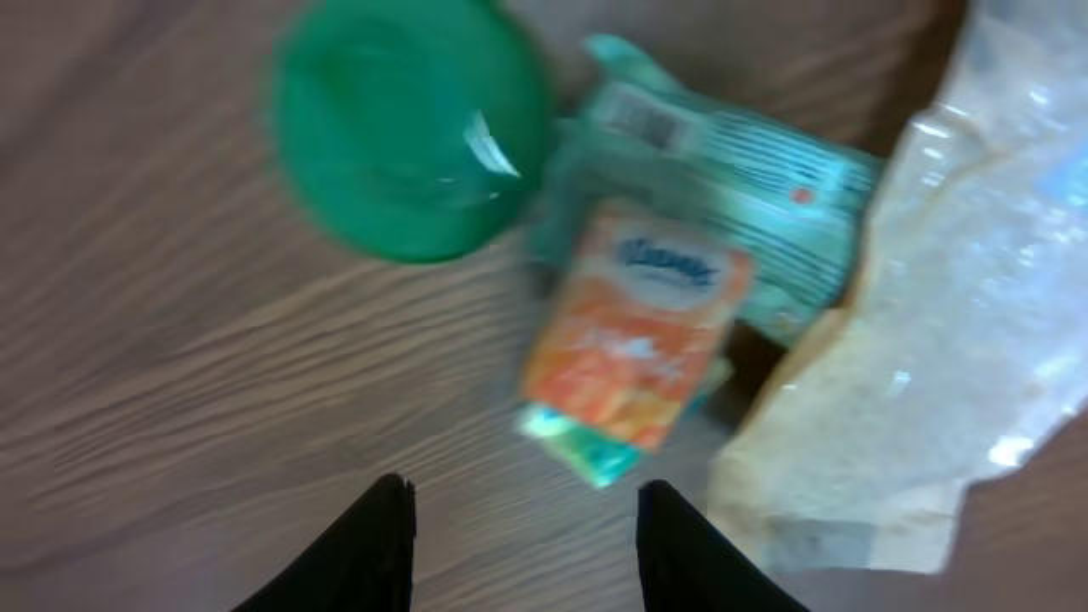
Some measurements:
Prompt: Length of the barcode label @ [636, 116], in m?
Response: Estimated 0.030 m.

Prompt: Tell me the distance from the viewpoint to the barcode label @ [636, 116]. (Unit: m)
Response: It's 0.178 m away.

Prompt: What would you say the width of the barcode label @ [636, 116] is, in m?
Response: Around 0.013 m across.

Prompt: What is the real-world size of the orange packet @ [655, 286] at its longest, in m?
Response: 0.074 m or so.

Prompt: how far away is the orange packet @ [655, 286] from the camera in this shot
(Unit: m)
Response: Roughly 0.168 m.

